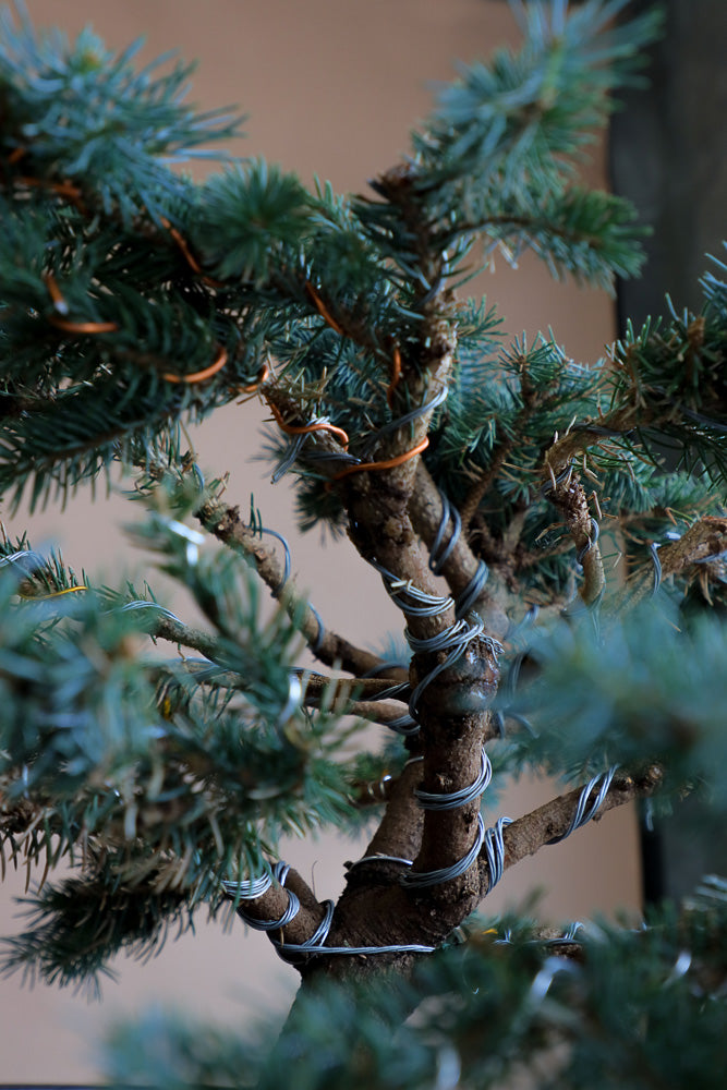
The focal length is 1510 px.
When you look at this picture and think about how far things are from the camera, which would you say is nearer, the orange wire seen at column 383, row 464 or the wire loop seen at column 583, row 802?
The orange wire.

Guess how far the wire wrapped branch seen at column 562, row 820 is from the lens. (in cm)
61.5 centimeters.

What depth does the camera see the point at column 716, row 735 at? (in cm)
39.3 centimeters.

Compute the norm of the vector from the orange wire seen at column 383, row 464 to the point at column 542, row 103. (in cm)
14.3 centimeters.

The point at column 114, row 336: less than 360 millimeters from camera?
No.

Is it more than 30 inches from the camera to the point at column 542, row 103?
No.

